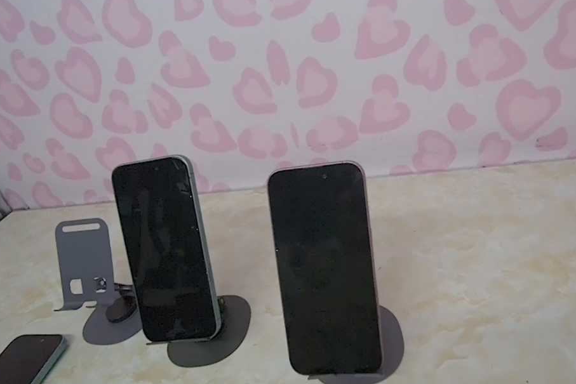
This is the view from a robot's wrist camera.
<question>To shift a digital zoom from framing the teal-edged phone near [167, 249] to framing the dark phone near [326, 268], which horizontal direction must the view pan in the image, left or right?</question>
<answer>right</answer>
<question>Which way, left or right, should you tell someone standing in front of the camera and facing it to turn so the teal-edged phone near [167, 249] is straight ahead?</question>
<answer>right</answer>
